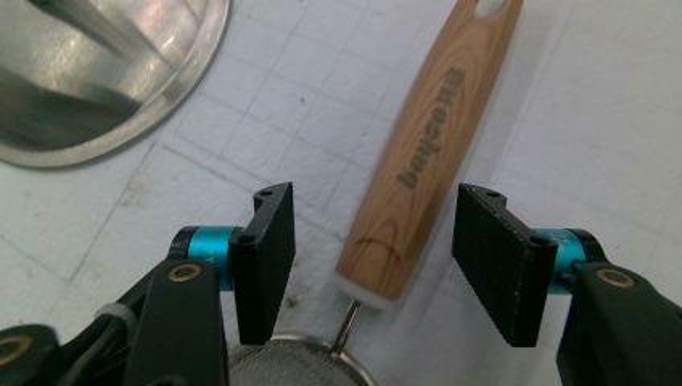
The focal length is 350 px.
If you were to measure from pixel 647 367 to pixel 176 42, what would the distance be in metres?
0.179

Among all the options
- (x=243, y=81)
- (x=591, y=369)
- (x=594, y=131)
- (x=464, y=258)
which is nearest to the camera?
(x=591, y=369)

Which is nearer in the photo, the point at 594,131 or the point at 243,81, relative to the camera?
the point at 594,131

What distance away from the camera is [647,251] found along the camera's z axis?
0.345 ft

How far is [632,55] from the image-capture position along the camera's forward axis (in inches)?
4.69

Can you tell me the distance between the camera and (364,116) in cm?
13.2

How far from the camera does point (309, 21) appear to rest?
0.480ft

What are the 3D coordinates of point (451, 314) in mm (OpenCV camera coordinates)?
(35, 39, 111)

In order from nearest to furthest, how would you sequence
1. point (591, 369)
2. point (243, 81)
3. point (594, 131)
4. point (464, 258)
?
point (591, 369) → point (464, 258) → point (594, 131) → point (243, 81)

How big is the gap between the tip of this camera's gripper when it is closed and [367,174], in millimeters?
19

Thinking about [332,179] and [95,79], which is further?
[95,79]

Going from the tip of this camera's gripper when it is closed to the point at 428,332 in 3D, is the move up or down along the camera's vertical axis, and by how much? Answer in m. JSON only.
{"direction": "down", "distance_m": 0.037}

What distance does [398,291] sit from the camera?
10.5 centimetres

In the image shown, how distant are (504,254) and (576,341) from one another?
0.019 meters

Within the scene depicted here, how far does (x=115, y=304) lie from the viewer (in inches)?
2.56

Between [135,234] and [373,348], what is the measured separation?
102mm

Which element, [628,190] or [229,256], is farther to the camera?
[628,190]

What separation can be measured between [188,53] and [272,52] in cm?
3.7

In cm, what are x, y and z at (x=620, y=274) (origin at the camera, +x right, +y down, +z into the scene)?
(5.1, 1.5, 6.3)

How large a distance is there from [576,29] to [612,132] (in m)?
0.040

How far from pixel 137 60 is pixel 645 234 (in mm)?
202

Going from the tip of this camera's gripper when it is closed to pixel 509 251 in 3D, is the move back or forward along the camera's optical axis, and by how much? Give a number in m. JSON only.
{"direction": "back", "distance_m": 0.042}

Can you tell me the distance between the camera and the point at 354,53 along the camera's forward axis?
13.9 centimetres

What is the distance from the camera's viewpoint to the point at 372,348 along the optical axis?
0.113m

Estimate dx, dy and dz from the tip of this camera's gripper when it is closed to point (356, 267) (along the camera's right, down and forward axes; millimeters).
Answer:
(-5, 15, -9)

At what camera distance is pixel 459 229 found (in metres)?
0.095

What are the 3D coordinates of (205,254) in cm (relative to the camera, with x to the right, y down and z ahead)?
(-3.0, 1.4, 7.6)
